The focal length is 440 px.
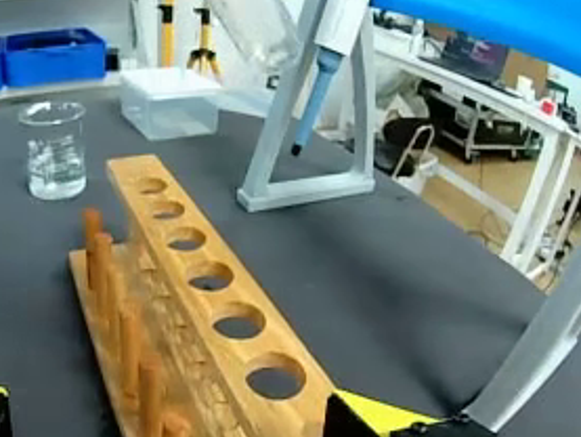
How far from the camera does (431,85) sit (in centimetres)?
330.0

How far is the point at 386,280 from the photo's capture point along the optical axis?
1.189ft

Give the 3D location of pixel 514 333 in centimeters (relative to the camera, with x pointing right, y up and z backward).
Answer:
(19.5, -8.9, -33.1)

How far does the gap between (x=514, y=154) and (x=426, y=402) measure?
12.595 feet

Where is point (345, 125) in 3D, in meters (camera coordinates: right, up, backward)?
(0.387, 0.626, -2.965)

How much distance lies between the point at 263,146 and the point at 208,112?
194 mm

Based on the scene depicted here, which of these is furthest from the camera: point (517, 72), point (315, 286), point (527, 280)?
point (517, 72)

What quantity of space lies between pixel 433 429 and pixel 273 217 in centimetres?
34.7

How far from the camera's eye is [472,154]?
3.222 metres

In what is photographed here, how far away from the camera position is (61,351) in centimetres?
23.4

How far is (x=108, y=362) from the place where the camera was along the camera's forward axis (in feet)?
0.727

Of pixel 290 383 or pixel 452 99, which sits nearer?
pixel 290 383

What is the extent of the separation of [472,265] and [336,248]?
0.142m

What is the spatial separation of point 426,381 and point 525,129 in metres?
3.813

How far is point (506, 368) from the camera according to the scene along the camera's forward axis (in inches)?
8.77

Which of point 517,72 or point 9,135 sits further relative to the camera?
point 517,72

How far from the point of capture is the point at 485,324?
13.17 inches

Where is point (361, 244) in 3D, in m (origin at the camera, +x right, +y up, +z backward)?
(0.066, -0.023, -0.404)

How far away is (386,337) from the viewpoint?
0.303 meters

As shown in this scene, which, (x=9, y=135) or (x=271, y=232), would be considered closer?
(x=271, y=232)

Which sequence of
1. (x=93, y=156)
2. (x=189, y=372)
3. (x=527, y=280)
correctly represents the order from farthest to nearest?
(x=93, y=156)
(x=527, y=280)
(x=189, y=372)

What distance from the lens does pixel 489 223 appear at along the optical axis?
2.363 metres

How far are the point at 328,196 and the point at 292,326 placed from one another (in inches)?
7.89
